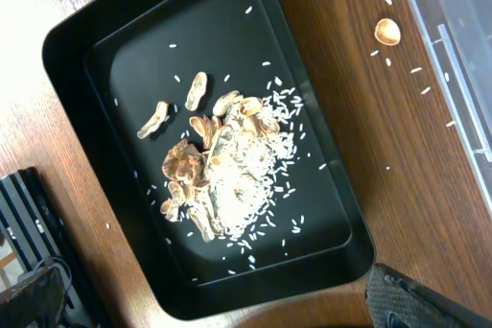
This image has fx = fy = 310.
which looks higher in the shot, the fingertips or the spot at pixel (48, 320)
the fingertips
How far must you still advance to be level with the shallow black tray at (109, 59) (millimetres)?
223 millimetres
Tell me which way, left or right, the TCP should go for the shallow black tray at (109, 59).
left
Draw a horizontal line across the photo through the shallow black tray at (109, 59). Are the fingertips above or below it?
below
